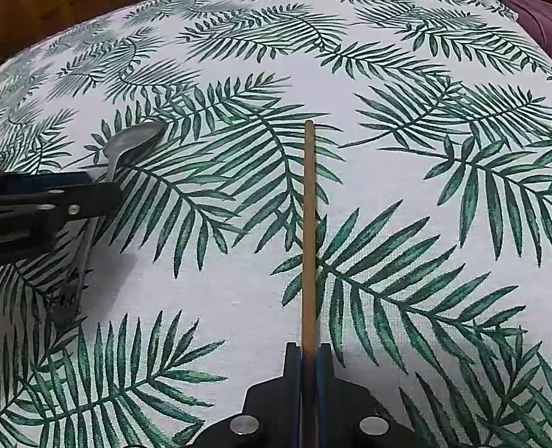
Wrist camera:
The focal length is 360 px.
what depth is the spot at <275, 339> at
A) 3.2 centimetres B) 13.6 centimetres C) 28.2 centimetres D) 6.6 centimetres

B

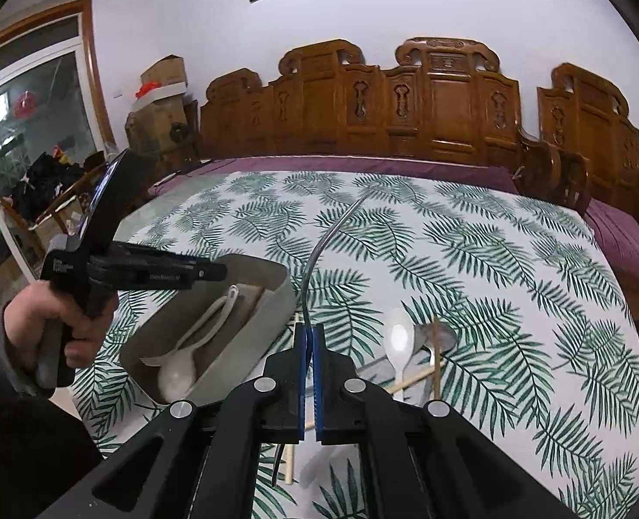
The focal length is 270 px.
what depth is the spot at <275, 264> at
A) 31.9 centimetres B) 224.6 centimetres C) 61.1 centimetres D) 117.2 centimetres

A

